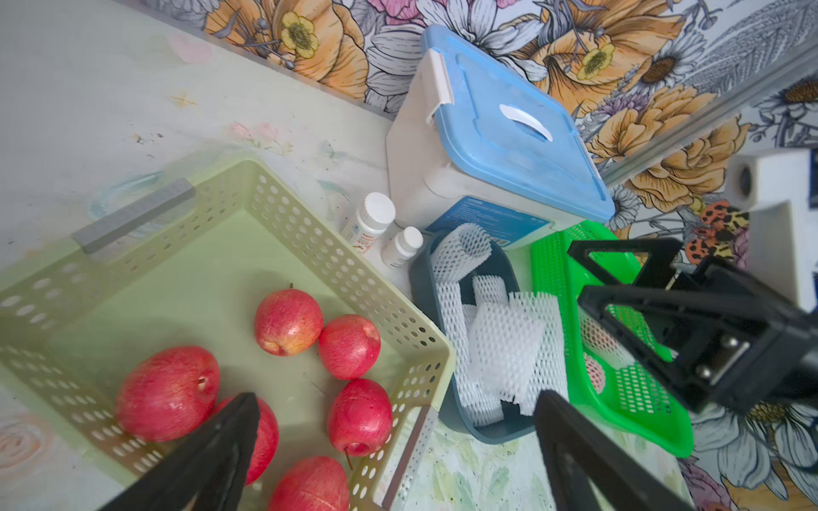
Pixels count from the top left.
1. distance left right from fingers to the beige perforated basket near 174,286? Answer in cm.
left by 21.4 cm
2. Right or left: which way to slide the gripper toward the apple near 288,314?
left
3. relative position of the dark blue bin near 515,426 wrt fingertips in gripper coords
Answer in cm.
right by 13.5 cm / down by 24.0 cm / forward by 14.9 cm
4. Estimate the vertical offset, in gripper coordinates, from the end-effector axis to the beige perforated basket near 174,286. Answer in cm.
down by 6.6 cm
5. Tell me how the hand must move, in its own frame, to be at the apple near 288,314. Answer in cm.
left by 10.1 cm / down by 7.9 cm / forward by 14.2 cm
